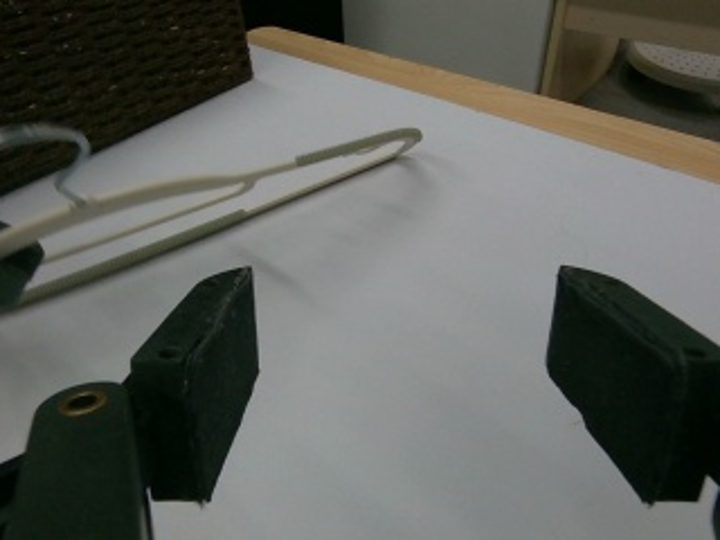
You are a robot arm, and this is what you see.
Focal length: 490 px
Q: Tell me if the spot at (79, 313) is nearer to the camera than 10 centimetres. Yes or no?
A: No
Q: From the camera, how far is the spot at (97, 129) (centimeters)? Roughly is fine. Don't use digits.
A: Forty centimetres
Q: Which object has the greater depth, the spot at (552, 214) or the spot at (538, 329)?
A: The spot at (552, 214)
Q: What is the depth value of the spot at (84, 322) (centimeters)? Roughly is fine. Don't use digits.
A: Twenty-seven centimetres
Q: The spot at (394, 331) from the spot at (79, 313), distance (centimeters)? Roughly is fine. Don't use digits.
A: Eighteen centimetres
Q: distance camera the spot at (12, 338)
(in centimeters) Roughly is fine. Don't use digits.
A: Twenty-seven centimetres
Q: distance camera the spot at (394, 331)
(in centimeters) Roughly is fine. Don't use digits.
A: Twenty-five centimetres
